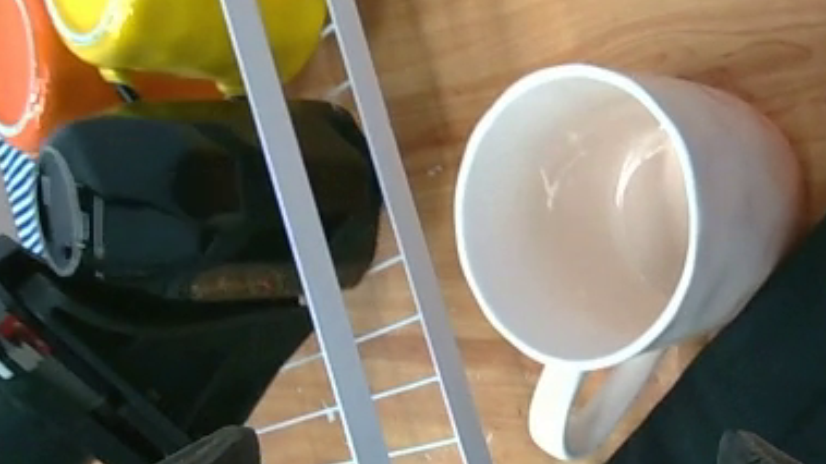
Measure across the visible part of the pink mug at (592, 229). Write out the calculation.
Real size ≈ 10.3 cm
Edges: (493, 326), (731, 95)
Size in the image = √((731 − 493)² + (326 − 95)²) = 332 px
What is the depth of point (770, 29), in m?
0.289
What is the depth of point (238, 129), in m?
0.311
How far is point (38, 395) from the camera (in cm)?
29.2
